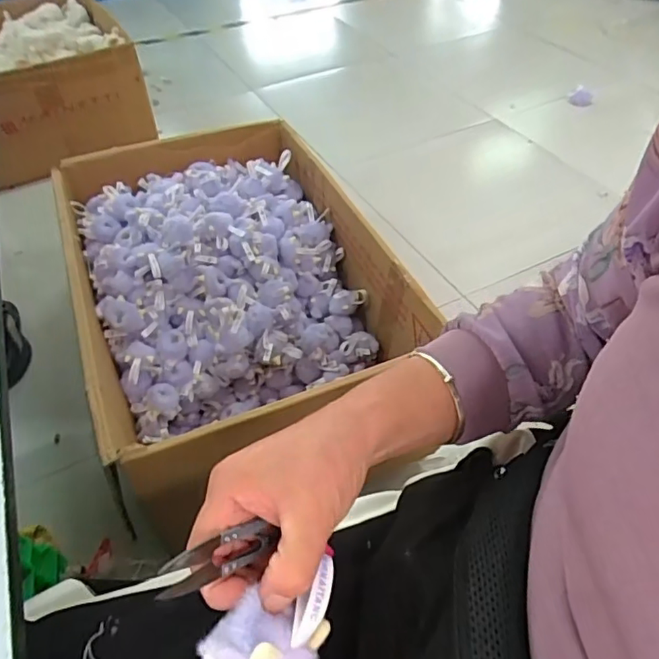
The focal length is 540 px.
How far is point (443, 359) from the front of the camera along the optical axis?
36.6cm

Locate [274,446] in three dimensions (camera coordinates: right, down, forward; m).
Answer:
(-0.031, 0.066, 0.305)

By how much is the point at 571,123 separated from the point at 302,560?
1779mm

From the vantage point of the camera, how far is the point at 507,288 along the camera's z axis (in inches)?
48.06

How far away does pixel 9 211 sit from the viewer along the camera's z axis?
1.281m

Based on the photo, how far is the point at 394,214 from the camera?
162.6 cm

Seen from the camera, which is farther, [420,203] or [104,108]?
[420,203]

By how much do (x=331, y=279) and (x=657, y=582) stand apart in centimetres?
83.9

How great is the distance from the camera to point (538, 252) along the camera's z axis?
4.137 ft

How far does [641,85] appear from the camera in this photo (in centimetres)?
177.0

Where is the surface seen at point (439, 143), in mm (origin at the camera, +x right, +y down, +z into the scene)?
(321, -543, 1563)

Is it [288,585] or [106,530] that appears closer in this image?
[288,585]

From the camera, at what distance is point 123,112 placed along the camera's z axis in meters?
1.472

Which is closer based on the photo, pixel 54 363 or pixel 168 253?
pixel 168 253

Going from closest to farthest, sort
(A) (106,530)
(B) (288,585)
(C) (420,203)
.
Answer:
(B) (288,585) → (A) (106,530) → (C) (420,203)

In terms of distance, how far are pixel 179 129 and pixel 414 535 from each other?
167.9 centimetres

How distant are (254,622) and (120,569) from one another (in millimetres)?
599

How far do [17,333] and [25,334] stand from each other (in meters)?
0.035

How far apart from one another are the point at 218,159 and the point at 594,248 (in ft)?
3.131

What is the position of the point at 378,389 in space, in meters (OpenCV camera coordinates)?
(0.031, 0.038, 0.342)

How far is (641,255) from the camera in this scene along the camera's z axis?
0.885 feet

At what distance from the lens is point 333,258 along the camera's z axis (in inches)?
40.33

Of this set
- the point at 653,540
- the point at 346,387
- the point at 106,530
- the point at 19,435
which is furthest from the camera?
the point at 19,435
